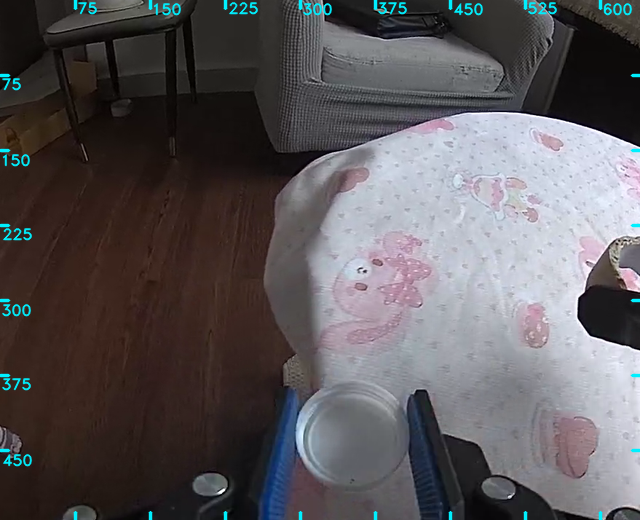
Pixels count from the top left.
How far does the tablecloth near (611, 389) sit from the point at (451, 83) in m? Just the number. 0.977
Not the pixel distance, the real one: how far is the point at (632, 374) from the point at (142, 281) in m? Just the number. 0.895
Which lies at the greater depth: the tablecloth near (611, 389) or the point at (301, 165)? point at (301, 165)
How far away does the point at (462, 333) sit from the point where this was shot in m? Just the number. 0.191
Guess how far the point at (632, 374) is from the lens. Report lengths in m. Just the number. 0.176
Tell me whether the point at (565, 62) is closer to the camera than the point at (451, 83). no
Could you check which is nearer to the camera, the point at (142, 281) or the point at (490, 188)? point at (490, 188)
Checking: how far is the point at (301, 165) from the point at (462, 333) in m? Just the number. 1.082
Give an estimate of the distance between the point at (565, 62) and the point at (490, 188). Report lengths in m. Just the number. 1.381
